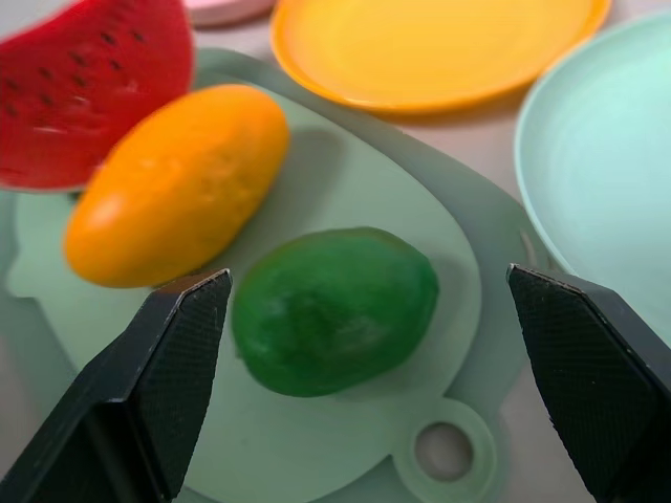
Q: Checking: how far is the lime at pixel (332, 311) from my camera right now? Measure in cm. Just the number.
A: 12.1
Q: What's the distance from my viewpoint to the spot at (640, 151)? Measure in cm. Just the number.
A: 17.3
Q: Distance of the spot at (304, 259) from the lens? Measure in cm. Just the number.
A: 13.0
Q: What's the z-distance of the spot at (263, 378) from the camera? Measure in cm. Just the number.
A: 12.7
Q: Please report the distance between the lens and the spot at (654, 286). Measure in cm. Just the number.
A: 14.3
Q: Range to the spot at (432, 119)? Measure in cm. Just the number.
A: 20.8
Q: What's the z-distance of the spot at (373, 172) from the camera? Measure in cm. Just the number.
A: 19.7
